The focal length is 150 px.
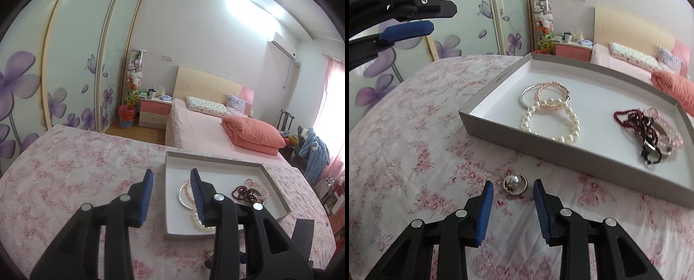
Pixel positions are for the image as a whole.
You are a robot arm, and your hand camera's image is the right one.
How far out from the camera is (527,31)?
171.4 cm

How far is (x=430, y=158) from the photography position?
0.516 ft

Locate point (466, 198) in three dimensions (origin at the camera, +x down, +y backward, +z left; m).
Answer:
(0.053, -0.124, 0.050)

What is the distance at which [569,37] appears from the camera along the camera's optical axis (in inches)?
59.63

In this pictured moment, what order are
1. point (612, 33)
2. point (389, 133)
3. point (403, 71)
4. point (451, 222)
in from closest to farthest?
point (451, 222)
point (389, 133)
point (403, 71)
point (612, 33)

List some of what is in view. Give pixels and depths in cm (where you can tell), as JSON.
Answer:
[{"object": "silver bangle", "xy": [526, 92]}, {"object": "shallow grey tray", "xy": [563, 156], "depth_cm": 12.8}, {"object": "pink bead bracelet", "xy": [550, 84]}, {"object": "white pearl bracelet", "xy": [573, 134]}]

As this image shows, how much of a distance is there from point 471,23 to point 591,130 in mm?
1312

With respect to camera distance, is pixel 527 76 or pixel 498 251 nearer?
pixel 498 251

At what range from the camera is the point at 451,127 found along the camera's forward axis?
19.1 centimetres

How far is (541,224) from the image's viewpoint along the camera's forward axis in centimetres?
7.8

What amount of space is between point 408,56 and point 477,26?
0.72 metres

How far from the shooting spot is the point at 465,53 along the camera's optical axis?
1020 millimetres

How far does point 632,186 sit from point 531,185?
100 mm

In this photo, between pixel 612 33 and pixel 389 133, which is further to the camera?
pixel 612 33

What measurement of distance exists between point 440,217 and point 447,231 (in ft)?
0.23

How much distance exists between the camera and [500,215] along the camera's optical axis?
0.11 meters

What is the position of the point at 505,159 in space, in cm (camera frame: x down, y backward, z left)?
(1.9, -15.1, 1.6)

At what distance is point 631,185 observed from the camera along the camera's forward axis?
111 millimetres
